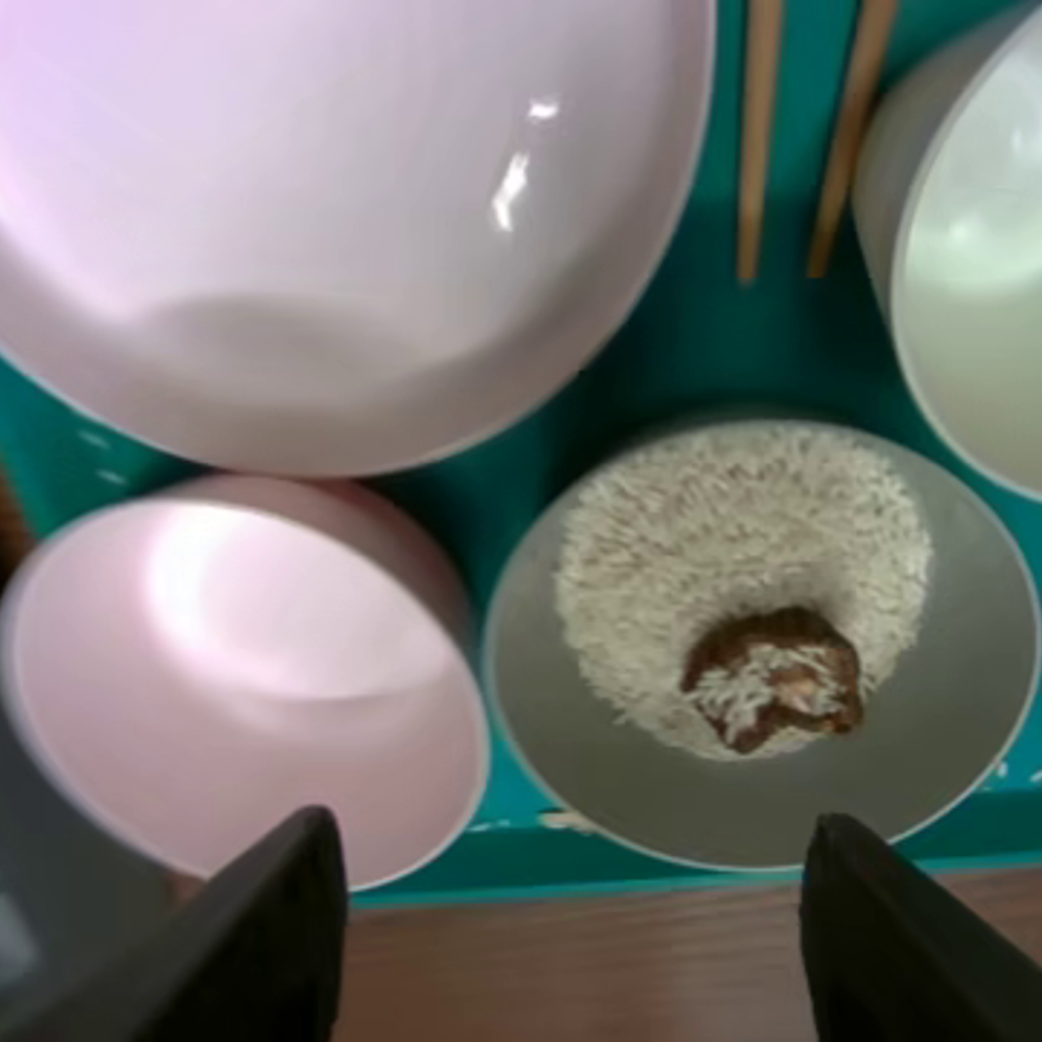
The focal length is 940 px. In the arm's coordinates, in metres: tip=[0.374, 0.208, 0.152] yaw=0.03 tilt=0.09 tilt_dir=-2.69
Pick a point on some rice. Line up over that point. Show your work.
Rice: pixel (748, 519)
Spot straight below the gripper: (622, 386)
Gap right in the picture ≈ 0.031 m
Gap up in the picture ≈ -0.030 m
Picture right, in the arm's axes = (cos(yaw), sin(yaw)) = (cos(0.03), sin(0.03)) = (1.000, 0.030)
Picture up, in the arm's axes = (-sin(yaw), cos(yaw)) = (-0.030, 1.000)
Move = gap right × picture right + gap up × picture up = 0.031 × (1.000, 0.030) + (-0.030) × (-0.030, 1.000) = (0.032, -0.029) m
New position = tip + move = (0.374, 0.208) + (0.032, -0.029) = (0.406, 0.179) m
Length of the move = √(0.032² + (-0.029)²) = 0.043 m
Lined up before moving (within 0.02 m)? 0.043 ≥ 0.02, so no
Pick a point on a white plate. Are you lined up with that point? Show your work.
White plate: pixel (293, 215)
Spot straight below the gripper: (622, 386)
Gap right in the picture ≈ -0.077 m
Gap up in the picture ≈ 0.038 m
Picture right, in the arm's axes = (cos(yaw), sin(yaw)) = (cos(0.03), sin(0.03)) = (1.000, 0.030)
Picture up, in the arm's axes = (-sin(yaw), cos(yaw)) = (-0.030, 1.000)
Move = gap right × picture right + gap up × picture up = -0.077 × (1.000, 0.030) + 0.038 × (-0.030, 1.000) = (-0.078, 0.036) m
New position = tip + move = (0.374, 0.208) + (-0.078, 0.036) = (0.296, 0.244) m
Length of the move = √((-0.078)² + 0.036²) = 0.086 m
Lined up (within 0.02 m)? 0.086 ≥ 0.02, so no
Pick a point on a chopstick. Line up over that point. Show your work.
Chopstick: pixel (863, 96)
Spot straight below the gripper: (622, 386)
Gap right in the picture ≈ 0.048 m
Gap up in the picture ≈ 0.065 m
Picture right, in the arm's axes = (cos(yaw), sin(yaw)) = (cos(0.03), sin(0.03)) = (1.000, 0.030)
Picture up, in the arm's axes = (-sin(yaw), cos(yaw)) = (-0.030, 1.000)
Move = gap right × picture right + gap up × picture up = 0.048 × (1.000, 0.030) + 0.065 × (-0.030, 1.000) = (0.046, 0.066) m
New position = tip + move = (0.374, 0.208) + (0.046, 0.066) = (0.420, 0.274) m
Length of the move = √(0.046² + 0.066²) = 0.080 m
Lined up before moving (within 0.02 m)? 0.080 ≥ 0.02, so no
